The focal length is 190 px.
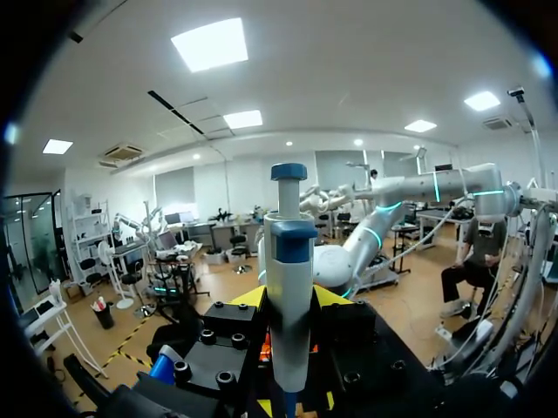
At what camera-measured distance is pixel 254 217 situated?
4304 mm

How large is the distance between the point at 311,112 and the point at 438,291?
329.5cm

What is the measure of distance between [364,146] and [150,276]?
5.98m

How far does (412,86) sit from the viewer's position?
1581mm

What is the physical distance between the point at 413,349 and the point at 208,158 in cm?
539.4

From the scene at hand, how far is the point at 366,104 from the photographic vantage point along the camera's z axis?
235.6 centimetres

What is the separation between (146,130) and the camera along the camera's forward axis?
2081 mm

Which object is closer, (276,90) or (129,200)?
(276,90)

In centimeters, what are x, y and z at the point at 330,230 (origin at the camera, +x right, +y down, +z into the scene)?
(112.2, 33.1, 486.3)

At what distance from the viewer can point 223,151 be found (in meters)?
4.08

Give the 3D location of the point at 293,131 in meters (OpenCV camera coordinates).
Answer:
(0.110, -1.757, 3.492)

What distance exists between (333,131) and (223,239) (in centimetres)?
335.3

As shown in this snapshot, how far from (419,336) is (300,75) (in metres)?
2.90

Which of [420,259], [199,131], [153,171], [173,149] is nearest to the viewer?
[420,259]

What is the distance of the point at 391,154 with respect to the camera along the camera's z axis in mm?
5230

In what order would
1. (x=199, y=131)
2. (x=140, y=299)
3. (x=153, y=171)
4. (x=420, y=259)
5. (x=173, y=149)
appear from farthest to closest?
(x=153, y=171), (x=173, y=149), (x=199, y=131), (x=420, y=259), (x=140, y=299)

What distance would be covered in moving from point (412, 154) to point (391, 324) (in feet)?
19.86

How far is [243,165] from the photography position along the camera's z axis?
5.07 m

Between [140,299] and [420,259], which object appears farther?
[420,259]

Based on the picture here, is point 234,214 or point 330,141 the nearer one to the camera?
point 330,141

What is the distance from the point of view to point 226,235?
390.4 centimetres

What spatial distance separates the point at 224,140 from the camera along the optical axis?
3402 millimetres

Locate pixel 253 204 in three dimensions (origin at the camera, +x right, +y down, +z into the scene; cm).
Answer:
(-97.8, -38.9, 516.3)
